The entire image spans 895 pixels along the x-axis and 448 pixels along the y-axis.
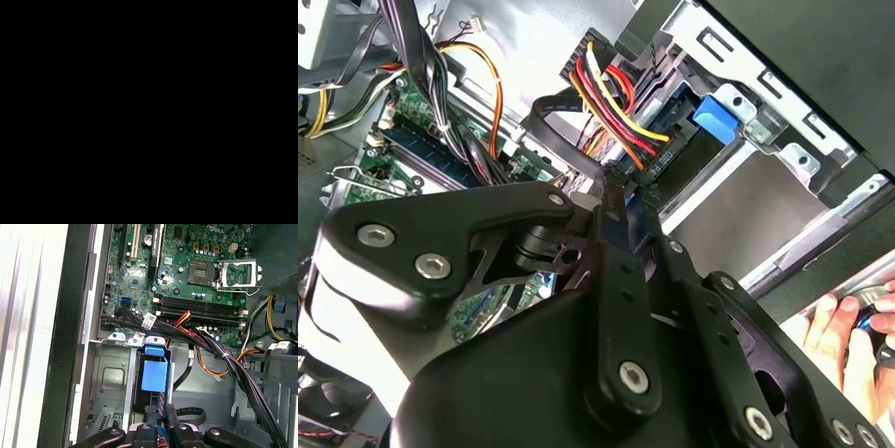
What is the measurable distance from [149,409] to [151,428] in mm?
55

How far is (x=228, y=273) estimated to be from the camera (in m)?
0.321

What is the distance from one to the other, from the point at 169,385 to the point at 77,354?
0.286 ft

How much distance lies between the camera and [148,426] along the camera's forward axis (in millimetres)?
109

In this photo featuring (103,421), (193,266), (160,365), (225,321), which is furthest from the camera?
(193,266)

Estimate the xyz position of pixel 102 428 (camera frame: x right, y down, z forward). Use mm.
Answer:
(-60, 118, 239)

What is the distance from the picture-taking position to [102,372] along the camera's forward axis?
1.014 feet

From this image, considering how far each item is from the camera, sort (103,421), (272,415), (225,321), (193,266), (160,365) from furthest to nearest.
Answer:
(193,266), (225,321), (103,421), (272,415), (160,365)

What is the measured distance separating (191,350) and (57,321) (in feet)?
0.597

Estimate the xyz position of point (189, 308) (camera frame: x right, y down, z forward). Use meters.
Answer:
(0.069, -0.050, 0.305)

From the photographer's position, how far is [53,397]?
0.139m

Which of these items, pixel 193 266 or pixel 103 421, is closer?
pixel 103 421

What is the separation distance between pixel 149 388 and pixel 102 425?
132 millimetres

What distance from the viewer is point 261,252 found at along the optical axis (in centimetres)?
30.3

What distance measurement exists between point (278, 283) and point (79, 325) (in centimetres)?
28.0

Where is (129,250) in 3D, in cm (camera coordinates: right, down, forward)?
(-3.1, -14.6, 30.5)

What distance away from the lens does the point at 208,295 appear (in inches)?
12.49

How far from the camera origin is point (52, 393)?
0.455 feet

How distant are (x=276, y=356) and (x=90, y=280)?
0.239m

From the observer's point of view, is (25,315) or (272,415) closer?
(272,415)

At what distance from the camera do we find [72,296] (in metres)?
0.144

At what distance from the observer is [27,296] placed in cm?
30.9
